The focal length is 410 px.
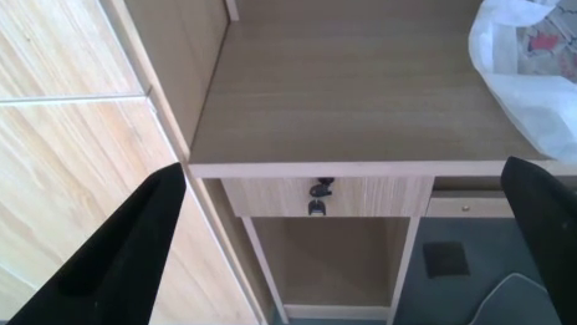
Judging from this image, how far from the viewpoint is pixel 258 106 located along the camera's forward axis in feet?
1.883

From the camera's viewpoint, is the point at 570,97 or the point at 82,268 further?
the point at 570,97

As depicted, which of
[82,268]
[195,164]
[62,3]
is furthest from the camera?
[195,164]

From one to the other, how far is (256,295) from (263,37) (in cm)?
50.6

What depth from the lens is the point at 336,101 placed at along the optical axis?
1.860ft

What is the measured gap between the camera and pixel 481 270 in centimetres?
105.8

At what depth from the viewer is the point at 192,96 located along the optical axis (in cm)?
53.7

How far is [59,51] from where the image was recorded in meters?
0.409

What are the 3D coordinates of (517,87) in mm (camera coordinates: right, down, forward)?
(262, -85, 465)

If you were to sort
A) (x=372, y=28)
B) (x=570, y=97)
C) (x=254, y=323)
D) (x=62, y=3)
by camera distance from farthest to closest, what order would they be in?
(x=254, y=323), (x=372, y=28), (x=570, y=97), (x=62, y=3)

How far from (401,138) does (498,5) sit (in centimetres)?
20.7

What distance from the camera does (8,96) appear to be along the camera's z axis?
0.454 m

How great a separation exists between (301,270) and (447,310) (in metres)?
0.385

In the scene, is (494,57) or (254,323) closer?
(494,57)

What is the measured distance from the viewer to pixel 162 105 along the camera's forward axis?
469mm

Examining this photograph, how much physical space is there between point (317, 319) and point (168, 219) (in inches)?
38.92

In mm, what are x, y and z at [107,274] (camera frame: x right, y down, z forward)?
(-38, 24, 88)

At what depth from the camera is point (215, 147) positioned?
52.9cm

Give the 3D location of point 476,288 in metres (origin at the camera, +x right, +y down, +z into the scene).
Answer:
(0.491, 0.324, 1.034)

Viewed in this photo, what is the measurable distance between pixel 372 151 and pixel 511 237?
826 mm

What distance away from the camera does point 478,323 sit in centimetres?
98.3

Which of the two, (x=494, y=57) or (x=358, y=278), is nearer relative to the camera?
(x=494, y=57)

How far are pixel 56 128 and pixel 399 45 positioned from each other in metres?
0.480
